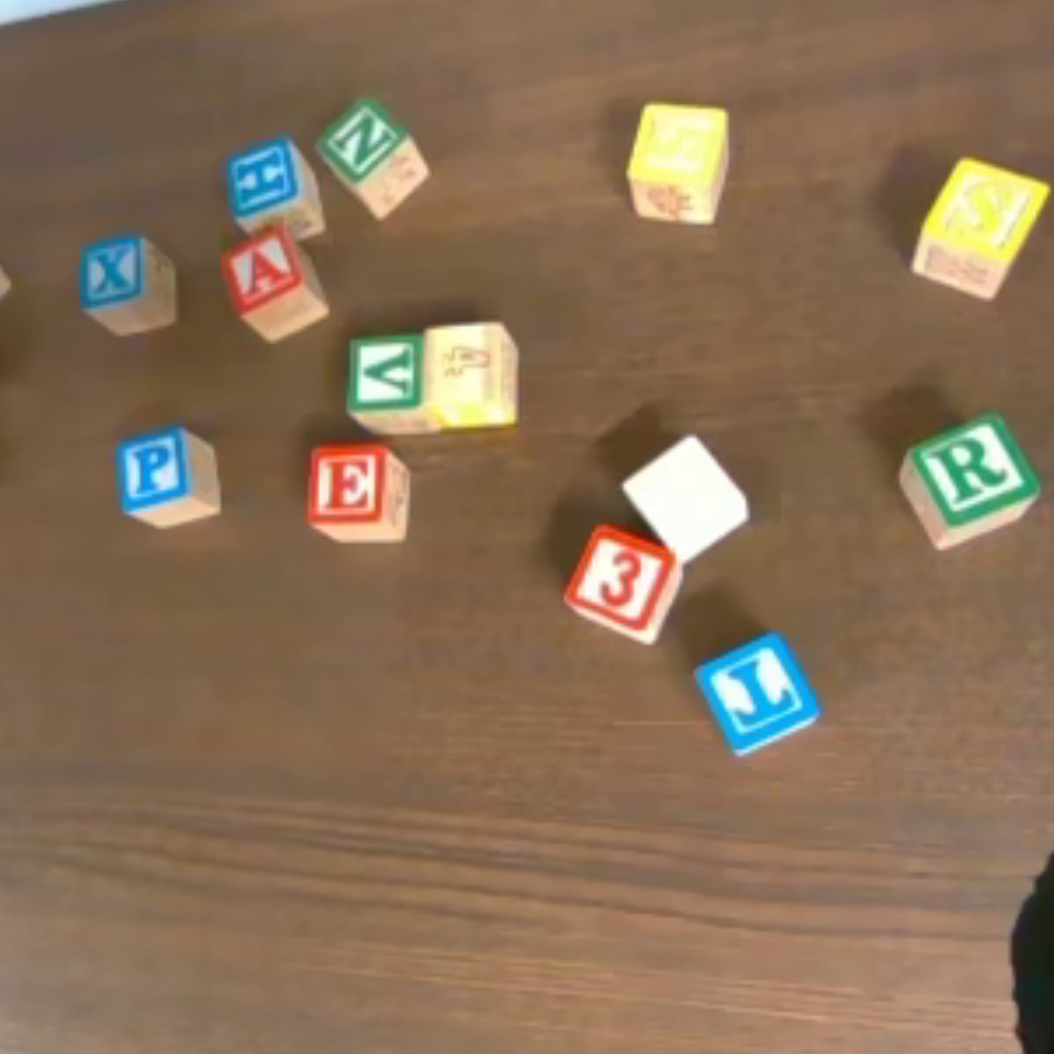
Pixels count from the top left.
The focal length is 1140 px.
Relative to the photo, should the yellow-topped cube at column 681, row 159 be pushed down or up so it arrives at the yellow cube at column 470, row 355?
Down.

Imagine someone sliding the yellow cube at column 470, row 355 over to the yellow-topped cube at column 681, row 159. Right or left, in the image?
Right.

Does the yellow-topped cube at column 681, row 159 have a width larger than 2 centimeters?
Yes.

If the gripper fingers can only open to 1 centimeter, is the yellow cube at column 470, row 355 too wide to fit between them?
Yes.

